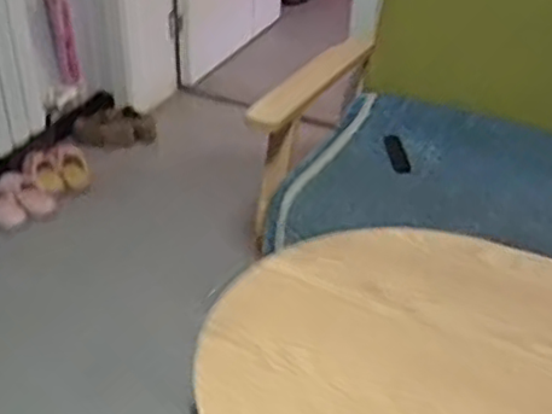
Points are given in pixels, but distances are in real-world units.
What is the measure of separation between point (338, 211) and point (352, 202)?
0.136ft

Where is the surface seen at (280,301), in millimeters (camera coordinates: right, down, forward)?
(4, 133, 1046)

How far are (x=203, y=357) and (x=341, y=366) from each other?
0.580ft

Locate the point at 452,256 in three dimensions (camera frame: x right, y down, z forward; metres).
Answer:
(0.258, 0.078, 1.162)

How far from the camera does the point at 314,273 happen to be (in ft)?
3.641

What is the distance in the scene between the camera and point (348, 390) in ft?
3.052

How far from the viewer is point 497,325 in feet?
3.445

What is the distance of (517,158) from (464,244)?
0.675m

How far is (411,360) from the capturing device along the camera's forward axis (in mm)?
979

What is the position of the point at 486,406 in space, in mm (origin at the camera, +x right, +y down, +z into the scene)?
(250, 243, 926)

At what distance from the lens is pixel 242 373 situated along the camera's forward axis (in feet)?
3.093

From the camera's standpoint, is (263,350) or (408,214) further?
(408,214)

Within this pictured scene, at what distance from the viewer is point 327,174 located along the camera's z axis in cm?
170.3

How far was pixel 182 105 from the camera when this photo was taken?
255.8 centimetres

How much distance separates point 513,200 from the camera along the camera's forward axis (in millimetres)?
1686

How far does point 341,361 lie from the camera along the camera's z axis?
3.164 ft

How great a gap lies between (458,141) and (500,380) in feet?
3.183

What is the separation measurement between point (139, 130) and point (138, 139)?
0.037 m

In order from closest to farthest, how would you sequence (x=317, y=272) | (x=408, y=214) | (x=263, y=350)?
(x=263, y=350), (x=317, y=272), (x=408, y=214)

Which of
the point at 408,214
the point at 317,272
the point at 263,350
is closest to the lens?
the point at 263,350

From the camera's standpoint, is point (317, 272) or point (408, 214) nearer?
point (317, 272)

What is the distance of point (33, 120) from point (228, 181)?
678 mm

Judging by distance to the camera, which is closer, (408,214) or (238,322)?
(238,322)
